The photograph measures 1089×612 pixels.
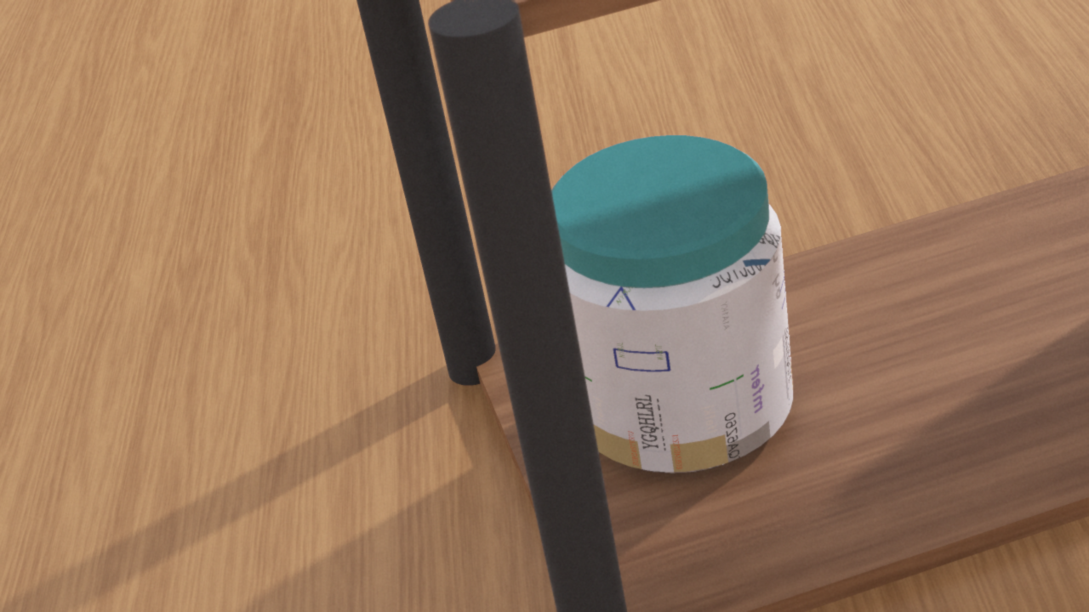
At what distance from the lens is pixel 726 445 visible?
53.3cm

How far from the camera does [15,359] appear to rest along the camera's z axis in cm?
68.3

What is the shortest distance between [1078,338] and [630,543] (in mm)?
187

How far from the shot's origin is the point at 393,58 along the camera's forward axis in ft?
1.746

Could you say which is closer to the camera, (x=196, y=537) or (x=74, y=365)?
(x=196, y=537)

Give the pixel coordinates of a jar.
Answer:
[676, 301]

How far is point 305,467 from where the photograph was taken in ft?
1.946

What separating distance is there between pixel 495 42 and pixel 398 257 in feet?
1.181

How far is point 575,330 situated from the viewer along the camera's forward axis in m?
0.405

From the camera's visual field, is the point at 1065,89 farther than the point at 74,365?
Yes

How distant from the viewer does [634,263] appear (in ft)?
1.608

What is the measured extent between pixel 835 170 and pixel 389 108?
0.244 metres

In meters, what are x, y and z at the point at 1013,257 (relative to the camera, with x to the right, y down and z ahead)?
(0.186, -0.019, 0.615)

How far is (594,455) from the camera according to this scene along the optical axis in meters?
0.427

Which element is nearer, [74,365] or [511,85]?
[511,85]

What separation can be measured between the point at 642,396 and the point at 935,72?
321 mm

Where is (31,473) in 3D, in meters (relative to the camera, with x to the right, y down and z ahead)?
(-0.204, 0.067, 0.616)

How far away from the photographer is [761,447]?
1.804 ft
